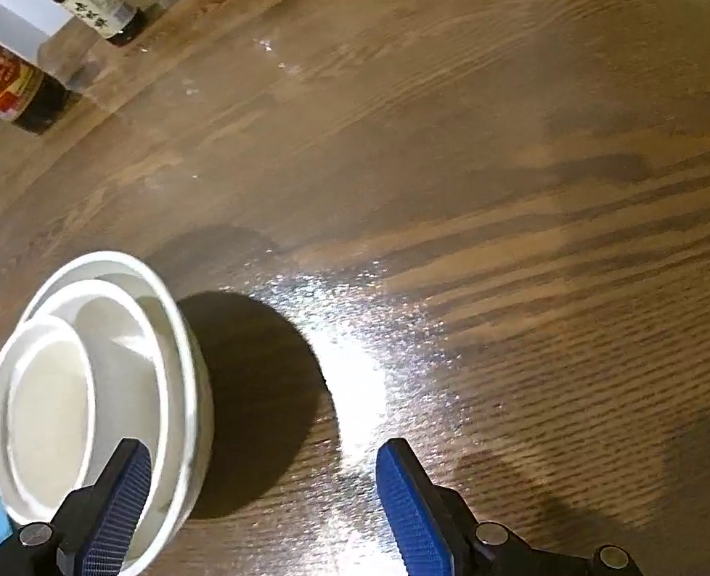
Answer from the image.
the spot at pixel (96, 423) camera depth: 0.118 metres.
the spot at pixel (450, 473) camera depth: 0.150 metres.
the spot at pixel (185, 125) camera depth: 0.261 metres.
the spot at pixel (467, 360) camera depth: 0.161 metres.
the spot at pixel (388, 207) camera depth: 0.191 metres.
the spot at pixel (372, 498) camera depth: 0.156 metres.
